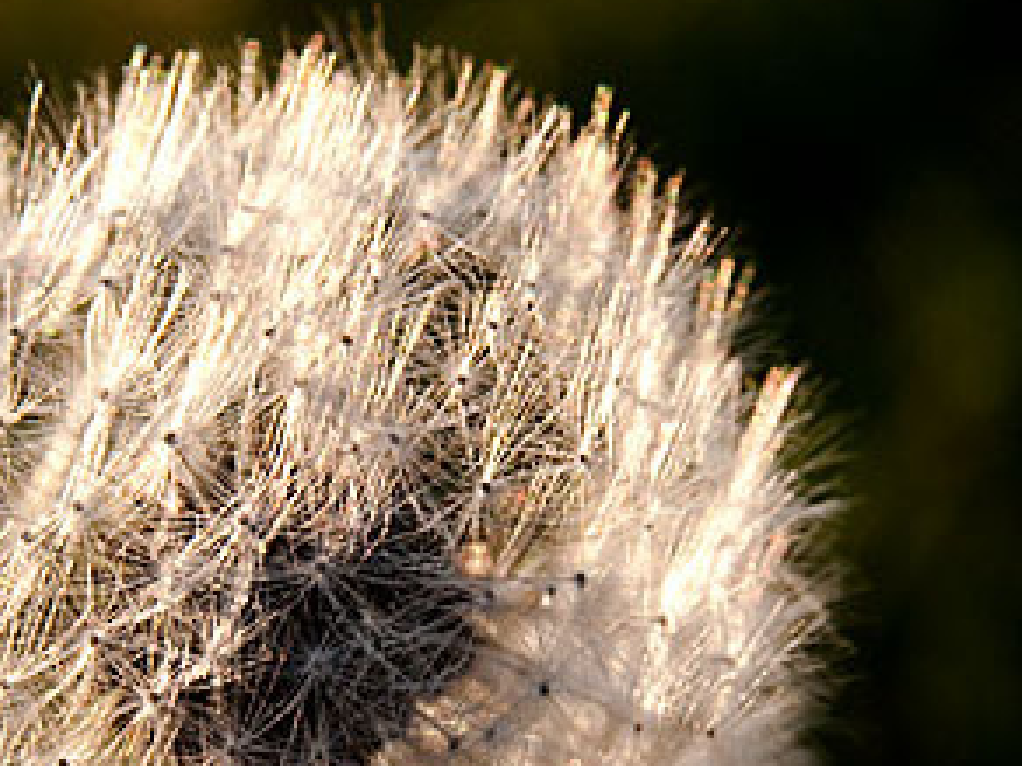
Question: Could you estimate how far the dark seed center near <330, 655> is from the camera?
Answer: 107 mm

Question: How much distance separates the camera from the dandelion seed near <260, 624>?
Answer: 107 mm

Question: Determine the distance from the dark seed center near <330, 655> to the dandelion seed near <260, 624>.
Answer: 3 mm

Question: Report the depth value at point <22, 187>.
Answer: 116 mm

